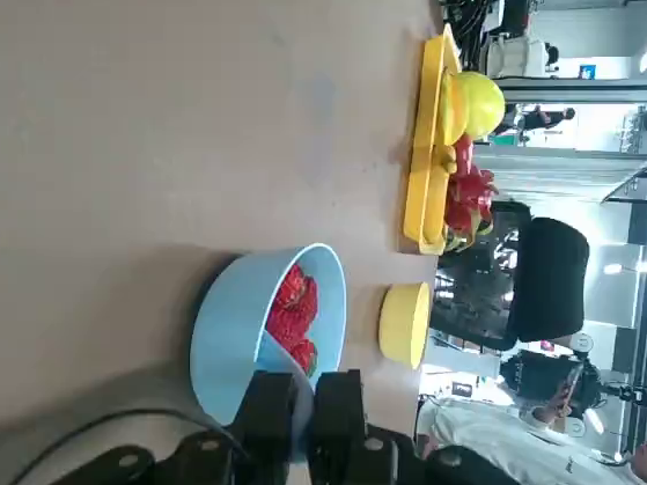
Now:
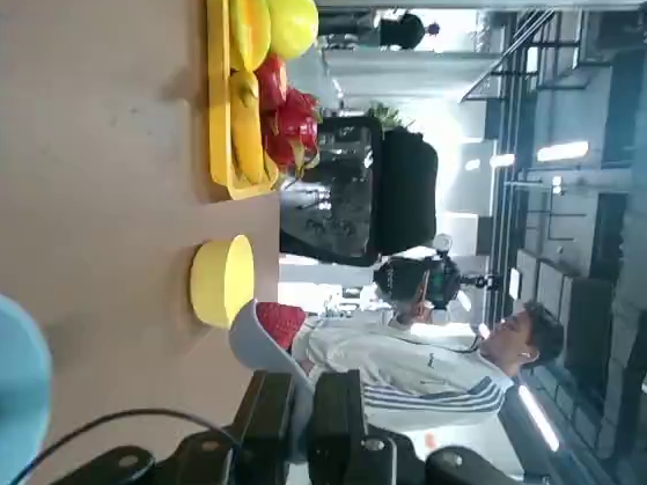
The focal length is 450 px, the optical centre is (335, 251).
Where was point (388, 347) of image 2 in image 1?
[520, 440]
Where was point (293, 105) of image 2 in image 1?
[474, 179]
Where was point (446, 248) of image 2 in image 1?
[585, 349]
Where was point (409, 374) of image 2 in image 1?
[543, 473]
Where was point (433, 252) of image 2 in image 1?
[570, 352]
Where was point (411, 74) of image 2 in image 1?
[549, 171]
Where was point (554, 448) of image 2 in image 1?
out of view
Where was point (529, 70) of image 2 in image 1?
out of view
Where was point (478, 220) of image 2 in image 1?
[617, 331]
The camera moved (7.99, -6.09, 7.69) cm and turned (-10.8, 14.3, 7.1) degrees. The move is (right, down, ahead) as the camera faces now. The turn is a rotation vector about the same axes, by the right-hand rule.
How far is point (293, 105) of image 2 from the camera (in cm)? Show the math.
In image 1: (474, 179)
Lens distortion: small
Without the rotation = (474, 179) rotated by (10.8, -14.3, -7.1) degrees = (346, 83)
Shift in x = 346 - 293 = 53 px
Pixels from centre = 346 - 335 = 11 px
Depth = (focal length * move right - pixels from centre * move ahead) / shift = (450 * 7.99 - 11 * 7.69) / 53 = (3595.5 - 84.59) / 53 = 3510.91 / 53 = 66.2 cm
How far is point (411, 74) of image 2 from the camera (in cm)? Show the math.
In image 1: (549, 171)
Lens distortion: small
Without the rotation = (549, 171) rotated by (10.8, -14.3, -7.1) degrees = (415, 71)
Shift in x = 415 - 411 = 4 px, too small to triangulate
Depth ~ 638.9 cm
